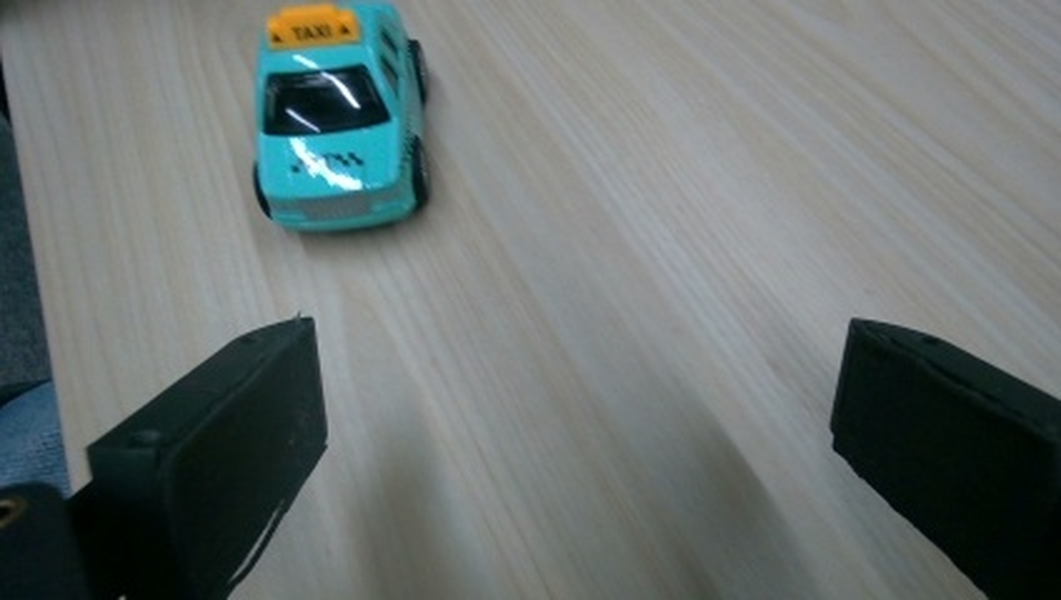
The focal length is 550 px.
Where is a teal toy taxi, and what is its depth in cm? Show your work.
Location: (341, 168)
Edge pixels: (256, 116), (421, 116)
Apparent size = 421 - 256 = 165 px
Real size ≈ 3.8 cm
Depth = focal length · real size / apparent size = 550 · 3.8 / 165 = 12.7 cm
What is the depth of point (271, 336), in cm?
7.7
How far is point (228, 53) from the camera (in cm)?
17.0
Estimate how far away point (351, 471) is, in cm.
11.5
